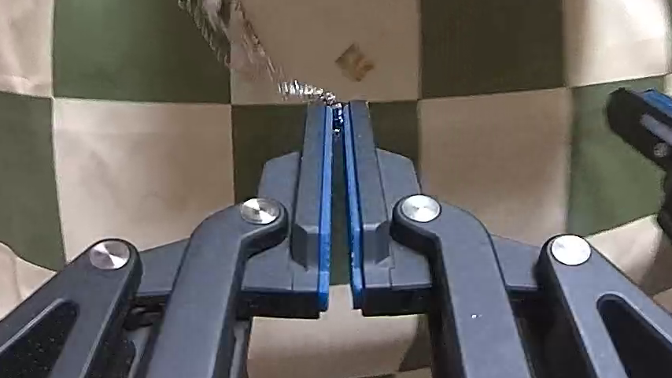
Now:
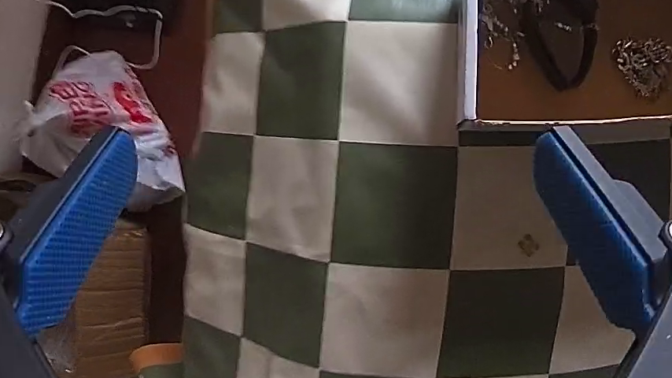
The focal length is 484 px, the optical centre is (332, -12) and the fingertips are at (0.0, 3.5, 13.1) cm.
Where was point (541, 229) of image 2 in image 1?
[373, 37]
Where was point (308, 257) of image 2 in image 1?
[27, 92]
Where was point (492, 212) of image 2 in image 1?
[292, 9]
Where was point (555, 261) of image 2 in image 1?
[400, 89]
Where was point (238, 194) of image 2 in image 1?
out of view
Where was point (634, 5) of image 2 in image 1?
out of view
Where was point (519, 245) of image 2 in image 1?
[340, 62]
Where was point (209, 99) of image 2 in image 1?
out of view
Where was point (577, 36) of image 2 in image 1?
out of view
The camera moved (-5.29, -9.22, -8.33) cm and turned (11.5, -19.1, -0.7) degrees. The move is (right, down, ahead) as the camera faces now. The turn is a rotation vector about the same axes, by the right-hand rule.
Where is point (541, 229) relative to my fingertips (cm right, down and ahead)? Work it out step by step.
Match in image 1: (373, 37)
Lens distortion: too large to triangulate
Depth ≈ 25.3 cm
Right of the camera ≈ 13.0 cm
Down from the camera ≈ 15.0 cm
Offset = (right, down, depth) − fingertips = (13.0, 15.0, 25.3) − (0.0, 3.5, 13.1) = (13.0, 11.5, 12.2) cm
Would closing now pinch that exact spot? no
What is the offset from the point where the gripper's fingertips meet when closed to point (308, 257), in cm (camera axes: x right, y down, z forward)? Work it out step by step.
Match in image 1: (27, 92)
Lens distortion: too large to triangulate
Depth ≈ 27.7 cm
Right of the camera ≈ -1.6 cm
Down from the camera ≈ 17.3 cm
Offset = (right, down, depth) − fingertips = (-1.6, 17.3, 27.7) − (0.0, 3.5, 13.1) = (-1.6, 13.8, 14.6) cm
Would closing now pinch that exact spot? no
